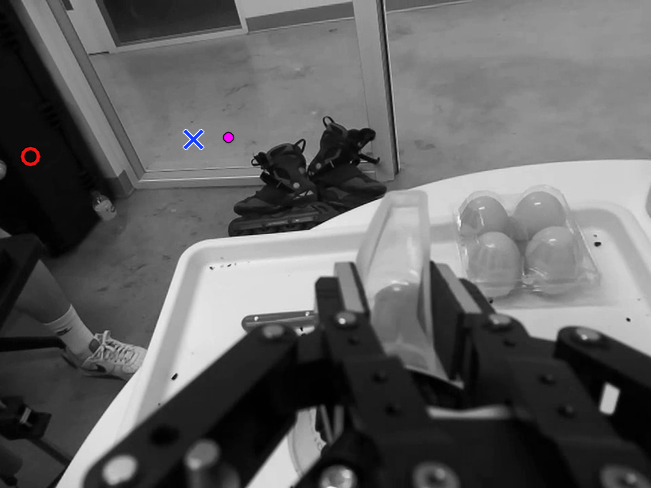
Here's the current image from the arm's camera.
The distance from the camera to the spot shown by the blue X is 2.4 m.
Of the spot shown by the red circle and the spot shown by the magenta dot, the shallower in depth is the spot shown by the red circle.
